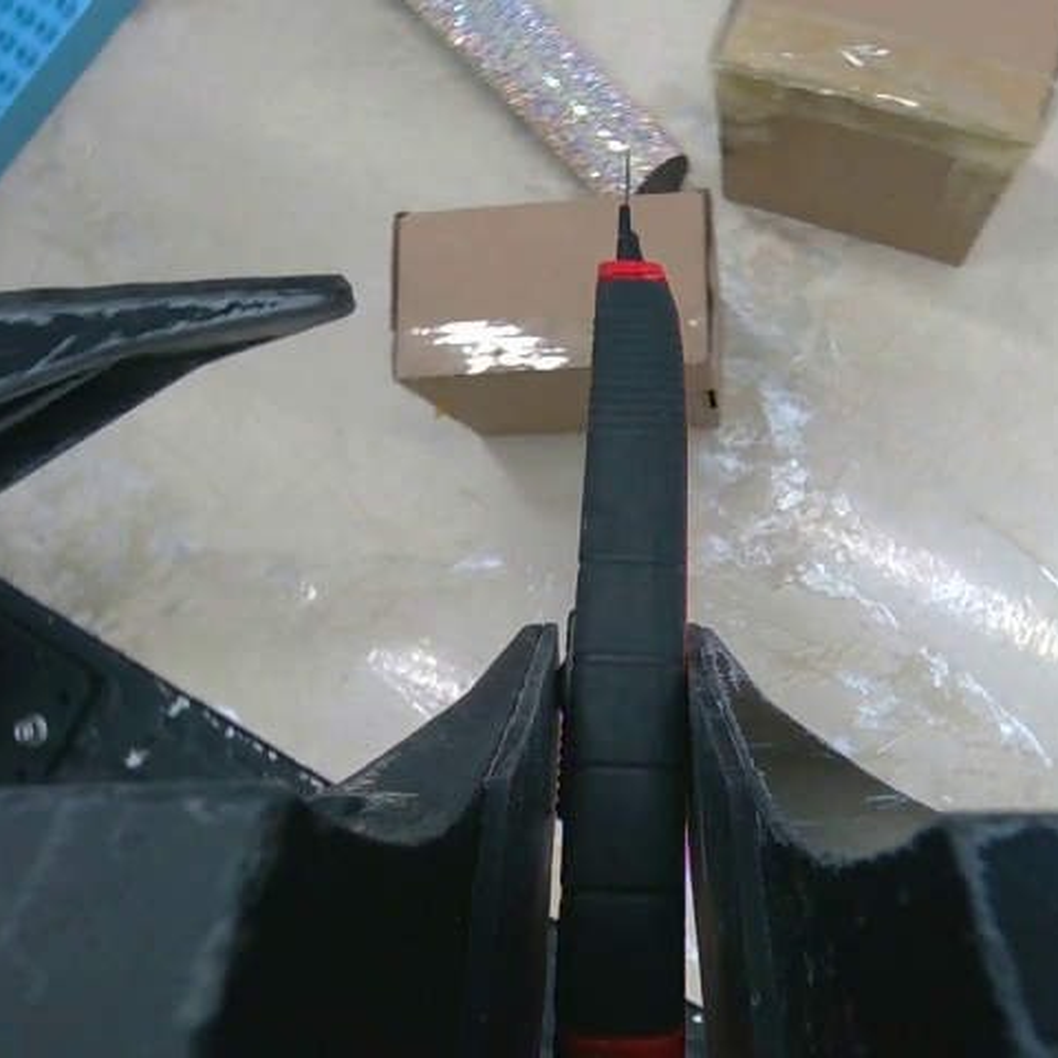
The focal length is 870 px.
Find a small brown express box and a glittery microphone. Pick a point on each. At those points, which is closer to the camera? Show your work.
Small brown express box: pixel (880, 120), depth ≈ 29.5 cm
Glittery microphone: pixel (512, 42), depth ≈ 37.8 cm
Compare the depths: 29.5 < 37.8
Closer: small brown express box
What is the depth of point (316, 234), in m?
0.419
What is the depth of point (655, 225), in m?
0.290
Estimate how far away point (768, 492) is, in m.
0.377
